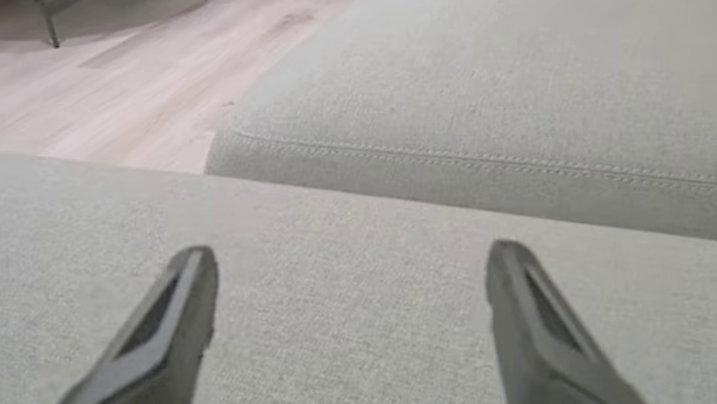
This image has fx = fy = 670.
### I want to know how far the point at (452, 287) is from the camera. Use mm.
Roughly 329 mm from the viewpoint.

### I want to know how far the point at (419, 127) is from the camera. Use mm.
Roughly 574 mm from the viewpoint.

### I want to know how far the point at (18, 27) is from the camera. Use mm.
Roughly 2299 mm from the viewpoint.

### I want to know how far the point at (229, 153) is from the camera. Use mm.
Roughly 622 mm from the viewpoint.

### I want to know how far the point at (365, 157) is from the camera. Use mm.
Roughly 574 mm from the viewpoint.

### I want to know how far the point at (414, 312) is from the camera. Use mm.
Roughly 313 mm from the viewpoint.

